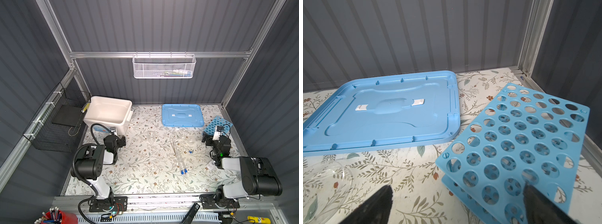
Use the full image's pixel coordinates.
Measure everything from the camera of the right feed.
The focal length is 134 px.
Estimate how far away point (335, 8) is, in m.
0.331
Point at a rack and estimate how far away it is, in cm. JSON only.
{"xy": [517, 144], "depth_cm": 16.6}
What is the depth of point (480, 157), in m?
0.159
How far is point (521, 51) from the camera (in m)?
0.445
